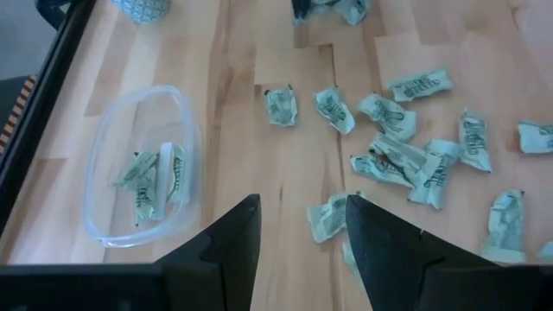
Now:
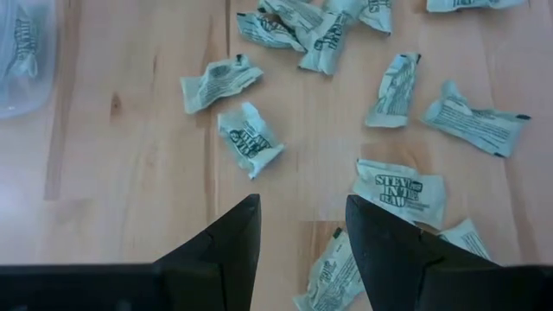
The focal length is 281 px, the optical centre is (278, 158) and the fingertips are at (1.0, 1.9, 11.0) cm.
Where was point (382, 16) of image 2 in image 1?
[481, 158]
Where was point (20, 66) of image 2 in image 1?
[177, 195]
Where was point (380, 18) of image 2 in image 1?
[480, 159]
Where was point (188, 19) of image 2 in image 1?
[307, 155]
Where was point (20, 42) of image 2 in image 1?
[178, 176]
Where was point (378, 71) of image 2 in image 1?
[484, 204]
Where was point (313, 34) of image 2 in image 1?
[421, 174]
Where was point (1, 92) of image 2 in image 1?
[161, 215]
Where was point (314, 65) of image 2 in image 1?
[423, 199]
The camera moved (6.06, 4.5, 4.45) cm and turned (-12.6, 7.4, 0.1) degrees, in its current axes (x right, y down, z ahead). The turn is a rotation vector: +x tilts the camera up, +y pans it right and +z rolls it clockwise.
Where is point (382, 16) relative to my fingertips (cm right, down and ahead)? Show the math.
In image 1: (481, 158)
Lens distortion: small
With the camera's turn undone = (481, 158) rotated by (12.6, -7.4, -0.1) degrees = (434, 97)
Parallax in y = 97 - 16 = 81 px
Pixels from centre = 97 - 158 = -61 px
Depth = (focal length * move down - pixels from centre * move ahead) / parallax = (281 * 4.5 - (-61) * 4.45) / 81 = (1264.5 - (-271.45)) / 81 = 1535.95 / 81 = 19.0 cm
Right of the camera = (x - centre x) * depth / focal length = (382 - 278) * 19.0 / 281 = 7.0 cm
Down from the camera = (y - centre y) * depth / focal length = (16 - 158) * 19.0 / 281 = -9.6 cm
From the fingertips = (right, down, depth) - fingertips = (7.0, -9.6, 19.0) - (1.0, 1.9, 11.0) = (6.0, -11.5, 8.0) cm
Would the fingertips close on that exact spot? no
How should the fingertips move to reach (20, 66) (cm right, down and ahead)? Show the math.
In image 1: (177, 195)
Lens distortion: small
With the camera's turn undone = (177, 195) rotated by (12.6, -7.4, -0.1) degrees = (134, 133)
Parallax in x = 134 - 20 = 114 px
Pixels from centre = 134 - 278 = -144 px
Depth = (focal length * move right - pixels from centre * move ahead) / parallax = (281 * 6.06 - (-144) * 4.45) / 114 = (1702.86 - (-640.8)) / 114 = 2343.66 / 114 = 20.6 cm
Right of the camera ~ -19.2 cm
Down from the camera ~ -6.8 cm
From the fingertips = (right, down, depth) - fingertips = (-19.2, -6.8, 20.6) - (1.0, 1.9, 11.0) = (-20.2, -8.7, 9.6) cm
Would the fingertips close on that exact spot? no
